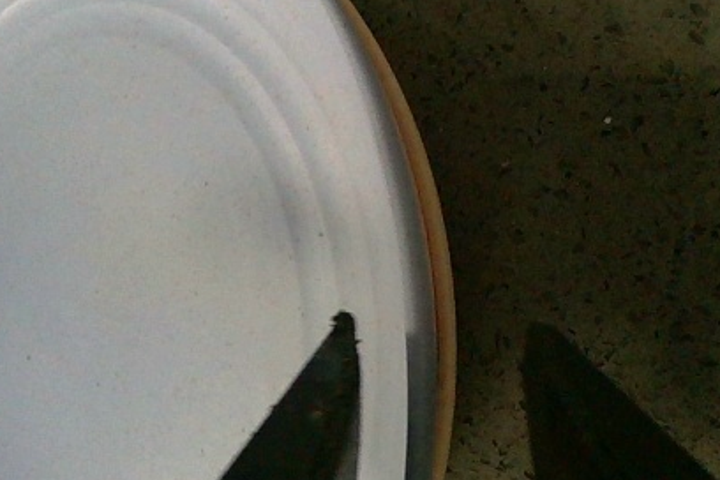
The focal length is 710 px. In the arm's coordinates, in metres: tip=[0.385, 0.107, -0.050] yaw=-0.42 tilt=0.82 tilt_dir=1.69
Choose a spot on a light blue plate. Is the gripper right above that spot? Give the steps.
Light blue plate: pixel (73, 251)
Where the gripper would land: (434, 343)
Offset right in the image ≈ -0.104 m
Offset up in the image ≈ 0.016 m
Image right, in the arm's axes = (cos(yaw), sin(yaw)) = (cos(-0.42), sin(-0.42)) = (0.913, -0.408)
Image up, in the arm's axes = (-sin(yaw), cos(yaw)) = (0.408, 0.913)
Move = offset right × image right + offset up × image up = -0.104 × (0.913, -0.408) + 0.016 × (0.408, 0.913) = (-0.088, 0.057) m
Goal = tip + move = (0.385, 0.107) + (-0.088, 0.057) = (0.297, 0.164) m
Length of the move = √((-0.088)² + 0.057²) = 0.105 m
Lined up (within 0.02 m)? 0.105 ≥ 0.02, so no
